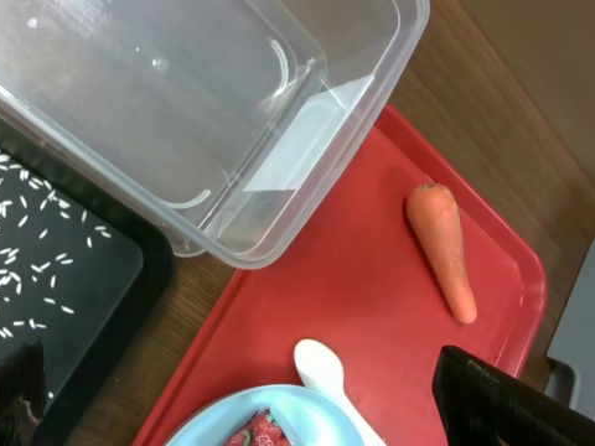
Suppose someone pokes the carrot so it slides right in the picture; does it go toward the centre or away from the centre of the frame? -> away from the centre
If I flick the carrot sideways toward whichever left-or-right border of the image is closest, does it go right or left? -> right
